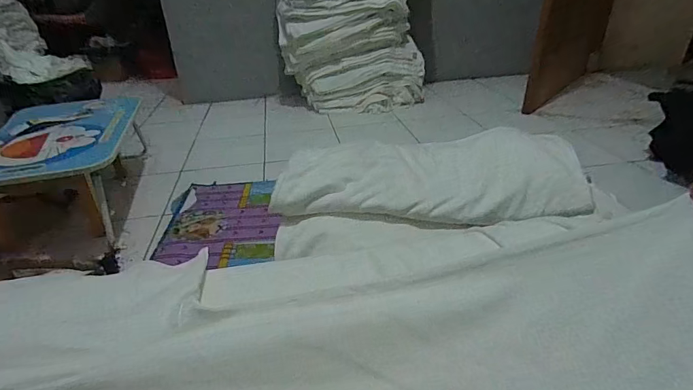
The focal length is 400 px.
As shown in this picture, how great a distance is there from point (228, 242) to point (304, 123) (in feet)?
3.205

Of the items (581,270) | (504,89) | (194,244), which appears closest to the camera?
(581,270)

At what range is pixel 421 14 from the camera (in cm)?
219.6

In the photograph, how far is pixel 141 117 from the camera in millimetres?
2154

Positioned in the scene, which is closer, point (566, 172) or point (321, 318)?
point (321, 318)

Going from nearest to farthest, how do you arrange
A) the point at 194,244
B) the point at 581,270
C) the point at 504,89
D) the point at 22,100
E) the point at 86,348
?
1. the point at 86,348
2. the point at 581,270
3. the point at 194,244
4. the point at 22,100
5. the point at 504,89

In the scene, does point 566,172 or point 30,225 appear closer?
point 566,172

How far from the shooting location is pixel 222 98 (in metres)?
2.414

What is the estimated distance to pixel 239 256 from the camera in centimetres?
100.6

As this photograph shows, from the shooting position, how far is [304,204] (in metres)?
0.715

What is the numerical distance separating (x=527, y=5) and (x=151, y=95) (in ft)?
6.897

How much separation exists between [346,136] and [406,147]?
824 millimetres

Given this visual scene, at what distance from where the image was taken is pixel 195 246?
1.072 meters

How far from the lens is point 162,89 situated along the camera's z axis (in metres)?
2.533

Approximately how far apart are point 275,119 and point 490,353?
1.818 metres

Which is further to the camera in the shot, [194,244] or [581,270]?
[194,244]

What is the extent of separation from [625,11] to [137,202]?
105.79 inches

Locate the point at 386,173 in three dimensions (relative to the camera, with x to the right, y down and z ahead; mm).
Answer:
(76, -41, 785)

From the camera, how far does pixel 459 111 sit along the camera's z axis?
2.264 m

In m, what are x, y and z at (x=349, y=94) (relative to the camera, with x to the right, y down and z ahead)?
(0.011, -0.511, 2.046)

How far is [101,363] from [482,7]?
7.172 feet

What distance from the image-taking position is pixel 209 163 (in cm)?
158.1

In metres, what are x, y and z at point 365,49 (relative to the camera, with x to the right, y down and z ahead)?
(0.089, -0.699, 1.951)
